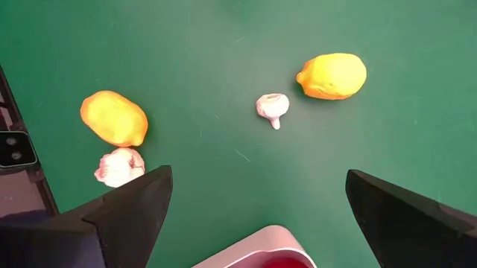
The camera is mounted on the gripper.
**Sharing only one half of the picture, right or left, which half would mostly leave out the lemon?**
left

**Suppose the picture is rotated 270 degrees counterclockwise. Is the lemon then in the bottom or top half?**
bottom

